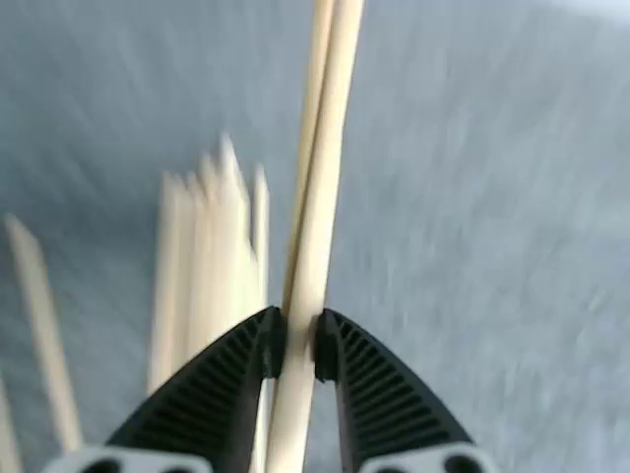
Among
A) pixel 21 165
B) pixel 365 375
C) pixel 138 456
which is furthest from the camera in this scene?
pixel 21 165

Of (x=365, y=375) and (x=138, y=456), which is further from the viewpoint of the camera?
(x=365, y=375)

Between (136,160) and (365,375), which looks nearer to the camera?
(365,375)

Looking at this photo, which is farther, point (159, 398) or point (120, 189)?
point (120, 189)

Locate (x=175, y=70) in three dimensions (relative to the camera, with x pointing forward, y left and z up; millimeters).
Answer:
(253, 86, 94)

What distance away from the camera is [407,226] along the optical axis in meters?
0.260

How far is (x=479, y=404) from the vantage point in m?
0.245

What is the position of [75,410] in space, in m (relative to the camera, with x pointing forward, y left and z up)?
(0.210, 0.119, -0.082)

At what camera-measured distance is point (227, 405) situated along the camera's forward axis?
0.089 meters

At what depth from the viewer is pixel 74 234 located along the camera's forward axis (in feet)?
0.748

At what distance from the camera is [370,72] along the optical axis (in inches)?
10.84

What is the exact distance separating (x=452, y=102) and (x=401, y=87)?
34 millimetres

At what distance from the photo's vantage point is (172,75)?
252 millimetres

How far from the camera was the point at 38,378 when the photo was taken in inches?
8.30

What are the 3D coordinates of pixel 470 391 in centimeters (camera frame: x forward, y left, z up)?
(24.6, -7.8, -8.5)

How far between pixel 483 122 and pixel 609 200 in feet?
0.317

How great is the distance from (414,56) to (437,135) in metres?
0.054

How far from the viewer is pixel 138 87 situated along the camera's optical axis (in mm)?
248

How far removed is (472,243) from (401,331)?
0.069 meters

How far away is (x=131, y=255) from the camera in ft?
0.755

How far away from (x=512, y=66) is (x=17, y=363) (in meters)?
0.331

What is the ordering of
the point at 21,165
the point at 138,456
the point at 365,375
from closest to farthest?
the point at 138,456, the point at 365,375, the point at 21,165

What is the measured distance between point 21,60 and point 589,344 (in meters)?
0.359
